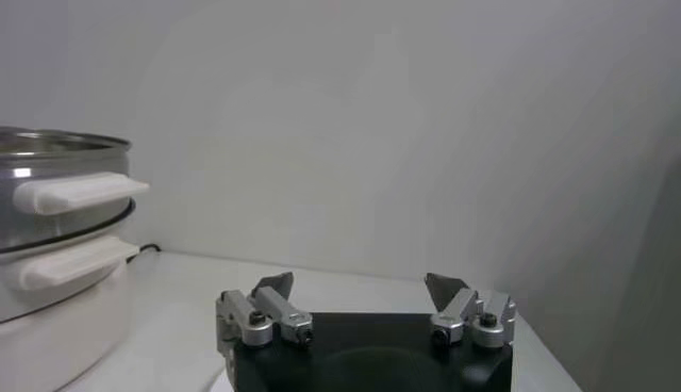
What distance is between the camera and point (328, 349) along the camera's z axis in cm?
14.0

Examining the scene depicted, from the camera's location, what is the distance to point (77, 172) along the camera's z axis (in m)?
0.293

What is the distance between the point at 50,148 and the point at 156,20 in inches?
10.81

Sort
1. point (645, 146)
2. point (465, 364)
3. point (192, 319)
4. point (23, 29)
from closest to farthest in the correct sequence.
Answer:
point (465, 364)
point (192, 319)
point (645, 146)
point (23, 29)

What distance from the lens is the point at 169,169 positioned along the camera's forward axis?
0.630 meters

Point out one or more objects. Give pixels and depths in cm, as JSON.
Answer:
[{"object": "steamer", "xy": [53, 170], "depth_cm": 27.4}]

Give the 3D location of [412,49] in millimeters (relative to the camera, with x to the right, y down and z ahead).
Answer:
(106, -235, 550)

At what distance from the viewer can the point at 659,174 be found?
55.8 cm

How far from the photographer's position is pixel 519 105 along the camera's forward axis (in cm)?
55.4

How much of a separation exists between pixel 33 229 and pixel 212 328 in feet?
0.738

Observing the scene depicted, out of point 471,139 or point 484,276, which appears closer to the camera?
point 471,139

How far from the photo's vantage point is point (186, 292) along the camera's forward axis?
0.516 m

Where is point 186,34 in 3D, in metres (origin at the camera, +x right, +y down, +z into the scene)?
(-0.261, -0.273, 0.580)

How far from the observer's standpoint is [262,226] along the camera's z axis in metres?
0.637

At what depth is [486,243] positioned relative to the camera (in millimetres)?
608

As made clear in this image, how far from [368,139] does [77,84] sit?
521mm

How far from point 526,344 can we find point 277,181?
0.449m
